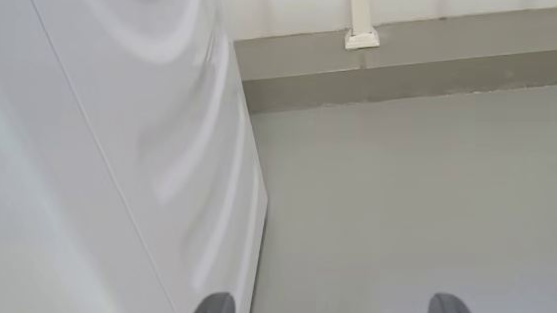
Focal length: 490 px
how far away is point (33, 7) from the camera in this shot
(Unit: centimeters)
24
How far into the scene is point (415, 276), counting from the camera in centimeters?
56
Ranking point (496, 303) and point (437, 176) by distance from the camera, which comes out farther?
point (437, 176)
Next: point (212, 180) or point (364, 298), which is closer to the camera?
point (212, 180)
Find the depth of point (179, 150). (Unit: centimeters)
39
